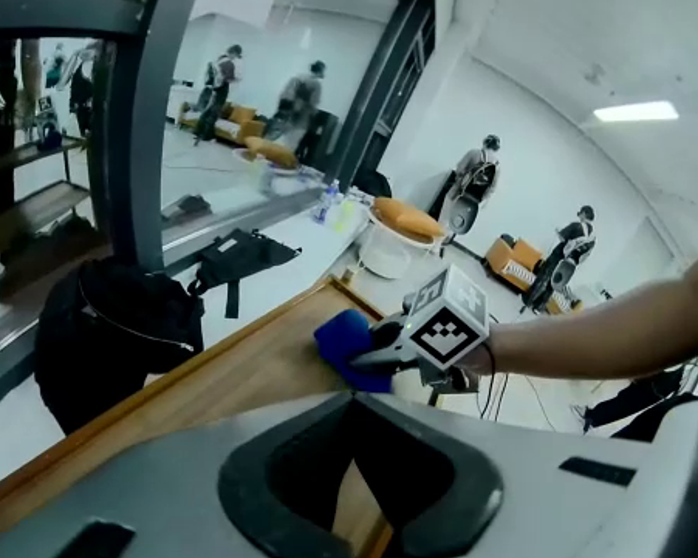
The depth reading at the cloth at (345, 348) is 31.9cm.
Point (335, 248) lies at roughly 125.6cm from the camera.
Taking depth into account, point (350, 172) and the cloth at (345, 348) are 181.2cm apart.
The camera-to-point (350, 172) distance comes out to 183.9cm.
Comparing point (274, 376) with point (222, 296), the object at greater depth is point (222, 296).
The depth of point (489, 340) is 22.0cm.
